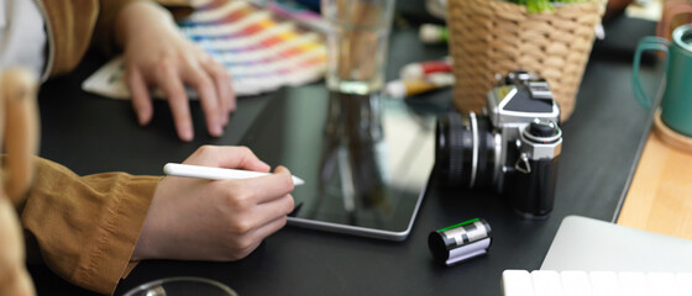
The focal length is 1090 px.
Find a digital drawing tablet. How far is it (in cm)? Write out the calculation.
Location: (347, 159)
Endpoints: (258, 117), (424, 194)
Size in pixels = sqrt((424 - 258)^2 + (194 - 117)^2) = 183 px
True size ≈ 16.2 cm
Distance = focal length * true size / size in pixels = 1090 * 16.2 / 183 = 96.5 cm
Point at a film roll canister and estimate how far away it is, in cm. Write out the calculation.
Location: (460, 242)
Endpoints: (430, 250), (489, 232)
Size in pixels = sqrt((489 - 430)^2 + (250 - 232)^2) = 62 px
True size ≈ 4.7 cm
Distance = focal length * true size / size in pixels = 1090 * 4.7 / 62 = 82.6 cm
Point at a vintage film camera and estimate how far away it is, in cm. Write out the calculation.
Location: (506, 144)
Endpoints: (487, 185), (536, 75)
Size in pixels = sqrt((536 - 487)^2 + (185 - 75)^2) = 120 px
True size ≈ 9.7 cm
Distance = focal length * true size / size in pixels = 1090 * 9.7 / 120 = 88.1 cm
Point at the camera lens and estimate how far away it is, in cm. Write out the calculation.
Location: (465, 149)
Endpoints: (457, 112), (471, 186)
Size in pixels = sqrt((471 - 457)^2 + (186 - 112)^2) = 75 px
True size ≈ 6.1 cm
Distance = focal length * true size / size in pixels = 1090 * 6.1 / 75 = 88.7 cm
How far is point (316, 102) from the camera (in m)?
1.064
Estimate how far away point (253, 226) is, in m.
0.811
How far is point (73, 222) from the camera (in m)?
0.802
